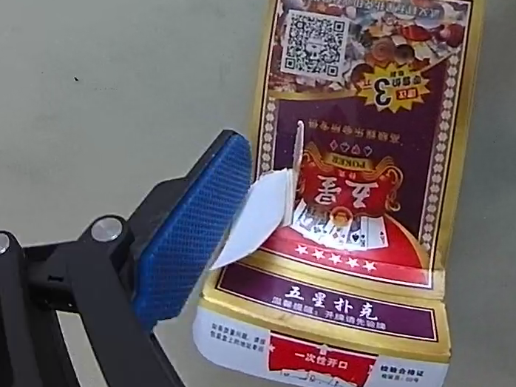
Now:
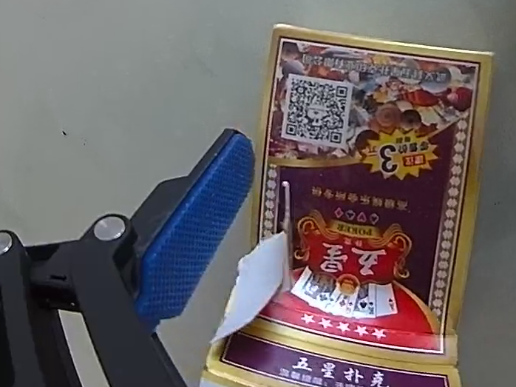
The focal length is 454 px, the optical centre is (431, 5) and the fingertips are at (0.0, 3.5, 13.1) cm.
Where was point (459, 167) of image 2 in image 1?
[451, 101]
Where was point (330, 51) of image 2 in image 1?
out of view
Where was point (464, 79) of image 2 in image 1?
[457, 16]
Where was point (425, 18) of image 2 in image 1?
out of view
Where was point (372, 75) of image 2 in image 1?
[368, 10]
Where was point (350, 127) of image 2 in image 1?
[346, 61]
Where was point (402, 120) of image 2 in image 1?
[396, 54]
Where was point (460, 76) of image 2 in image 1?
[452, 13]
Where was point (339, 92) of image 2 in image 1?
[336, 27]
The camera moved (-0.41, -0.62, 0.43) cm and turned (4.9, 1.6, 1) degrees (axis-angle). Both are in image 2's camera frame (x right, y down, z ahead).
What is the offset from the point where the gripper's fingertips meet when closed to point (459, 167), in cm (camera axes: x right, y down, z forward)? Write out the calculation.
Match in image 1: (451, 101)
Lens distortion: too large to triangulate
Depth by eye ≈ 10.9 cm
Right of the camera ≈ 0.7 cm
Down from the camera ≈ 4.1 cm
Offset = (right, down, depth) - fingertips = (0.7, 4.1, 10.9) - (0.0, 3.5, 13.1) = (0.7, 0.6, -2.2) cm
Between the fingers? yes
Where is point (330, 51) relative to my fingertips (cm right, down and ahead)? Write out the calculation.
Match in image 1: out of view, so can't triangulate
Depth by eye ≈ 11.5 cm
Right of the camera = (x - centre x) × depth / focal length = (330 - 431) × 11.5 / 454 = -2.6 cm
Down from the camera = (y - centre y) × depth / focal length = (51 - 5) × 11.5 / 454 = 1.2 cm
Offset = (right, down, depth) - fingertips = (-2.6, 1.2, 11.5) - (0.0, 3.5, 13.1) = (-2.6, -2.3, -1.6) cm
Between the fingers? no
